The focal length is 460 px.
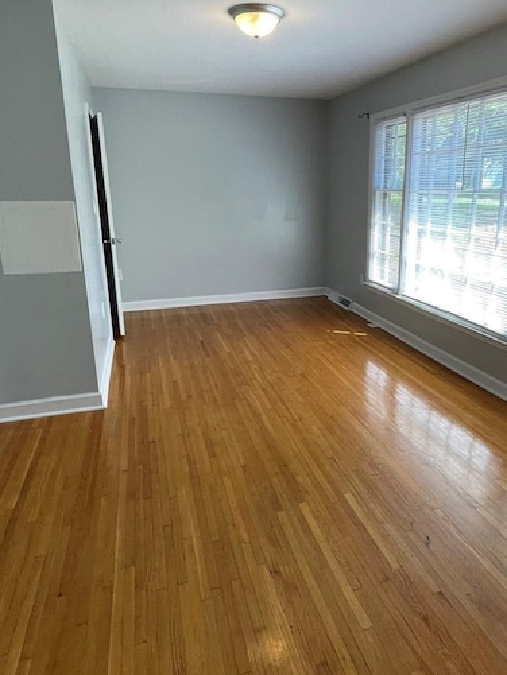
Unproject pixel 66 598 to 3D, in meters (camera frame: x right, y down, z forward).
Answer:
(-0.66, 0.94, 1.86)

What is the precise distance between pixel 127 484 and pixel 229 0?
266 cm

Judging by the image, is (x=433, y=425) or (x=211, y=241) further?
(x=211, y=241)

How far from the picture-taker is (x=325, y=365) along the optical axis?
3823 millimetres

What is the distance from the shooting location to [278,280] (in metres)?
5.96

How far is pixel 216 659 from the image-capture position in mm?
1566

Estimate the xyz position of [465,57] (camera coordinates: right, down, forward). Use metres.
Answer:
(1.53, -2.02, 3.00)

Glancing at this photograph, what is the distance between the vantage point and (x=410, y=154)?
12.5ft

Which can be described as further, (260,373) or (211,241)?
(211,241)

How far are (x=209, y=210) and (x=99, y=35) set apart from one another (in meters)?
2.45

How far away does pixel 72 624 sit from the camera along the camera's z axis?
1.75 m

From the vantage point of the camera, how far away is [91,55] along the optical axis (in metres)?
3.68

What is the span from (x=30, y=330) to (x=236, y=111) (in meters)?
3.56

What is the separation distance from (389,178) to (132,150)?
9.23 feet

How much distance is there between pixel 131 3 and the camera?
257 centimetres

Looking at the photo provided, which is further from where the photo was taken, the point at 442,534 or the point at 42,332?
the point at 42,332

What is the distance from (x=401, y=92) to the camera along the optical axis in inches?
151

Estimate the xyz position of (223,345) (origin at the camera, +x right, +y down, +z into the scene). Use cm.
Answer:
(-25, 5, 440)

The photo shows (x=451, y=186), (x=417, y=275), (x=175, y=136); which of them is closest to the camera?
(x=451, y=186)

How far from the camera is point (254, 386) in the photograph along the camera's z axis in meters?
3.53

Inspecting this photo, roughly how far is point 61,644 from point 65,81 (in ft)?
9.31

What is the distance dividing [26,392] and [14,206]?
46.4 inches

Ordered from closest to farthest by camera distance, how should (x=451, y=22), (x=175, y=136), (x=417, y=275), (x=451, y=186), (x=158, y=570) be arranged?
(x=158, y=570) < (x=451, y=22) < (x=451, y=186) < (x=417, y=275) < (x=175, y=136)
